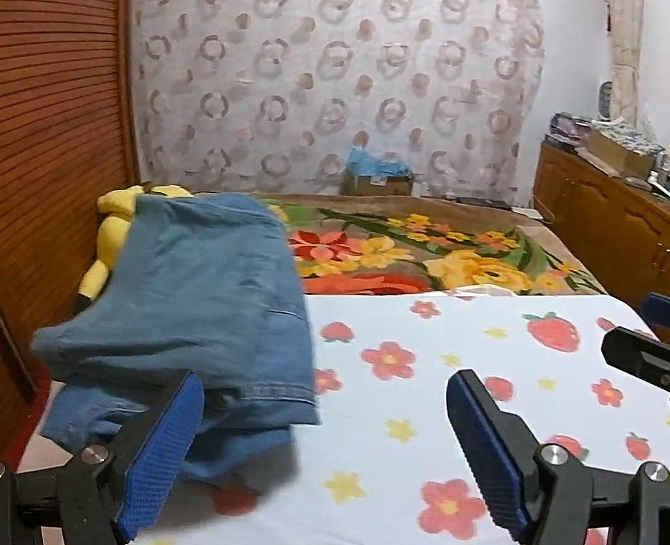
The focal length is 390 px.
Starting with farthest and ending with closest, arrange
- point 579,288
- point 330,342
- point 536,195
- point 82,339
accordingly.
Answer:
1. point 536,195
2. point 579,288
3. point 330,342
4. point 82,339

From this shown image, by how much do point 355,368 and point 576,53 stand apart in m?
2.46

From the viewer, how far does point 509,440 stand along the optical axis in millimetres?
75

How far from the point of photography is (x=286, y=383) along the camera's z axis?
0.23 m

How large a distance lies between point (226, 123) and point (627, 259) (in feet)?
7.00

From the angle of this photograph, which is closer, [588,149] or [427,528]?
[427,528]

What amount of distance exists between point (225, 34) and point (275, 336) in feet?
6.92

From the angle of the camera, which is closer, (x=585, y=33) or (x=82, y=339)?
(x=82, y=339)

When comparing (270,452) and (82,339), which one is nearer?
(82,339)

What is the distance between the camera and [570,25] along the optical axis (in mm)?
1667

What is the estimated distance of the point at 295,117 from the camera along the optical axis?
200.7 cm

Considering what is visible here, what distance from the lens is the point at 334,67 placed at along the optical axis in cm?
188.7

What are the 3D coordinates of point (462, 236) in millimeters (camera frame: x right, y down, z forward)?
(429, -121, 1259)

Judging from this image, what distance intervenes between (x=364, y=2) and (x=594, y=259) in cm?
174.9

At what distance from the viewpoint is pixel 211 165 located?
213.1 centimetres

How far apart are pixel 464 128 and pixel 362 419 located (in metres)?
2.07

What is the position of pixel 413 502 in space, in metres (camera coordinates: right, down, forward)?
(0.056, 0.161, 0.236)

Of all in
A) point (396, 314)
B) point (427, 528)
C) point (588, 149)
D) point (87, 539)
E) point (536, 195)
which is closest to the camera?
point (87, 539)

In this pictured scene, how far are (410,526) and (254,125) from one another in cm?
211.7

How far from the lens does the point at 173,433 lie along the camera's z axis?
86 millimetres

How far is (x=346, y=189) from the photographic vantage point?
2.06m

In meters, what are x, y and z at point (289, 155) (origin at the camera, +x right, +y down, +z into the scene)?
(-0.248, -0.653, 2.096)

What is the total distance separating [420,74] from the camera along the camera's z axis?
1892 millimetres
